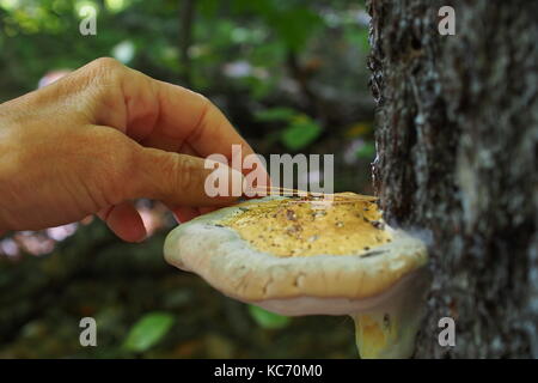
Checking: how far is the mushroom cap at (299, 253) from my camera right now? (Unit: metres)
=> 0.422 m
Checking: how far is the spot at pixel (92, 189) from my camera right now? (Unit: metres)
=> 0.509 m
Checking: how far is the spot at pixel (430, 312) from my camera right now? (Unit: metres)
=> 0.434 m
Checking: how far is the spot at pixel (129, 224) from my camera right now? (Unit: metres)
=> 0.610 m
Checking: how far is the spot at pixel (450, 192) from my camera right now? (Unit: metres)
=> 0.418 m
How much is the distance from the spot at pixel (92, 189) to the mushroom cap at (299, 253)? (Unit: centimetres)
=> 16.0 cm
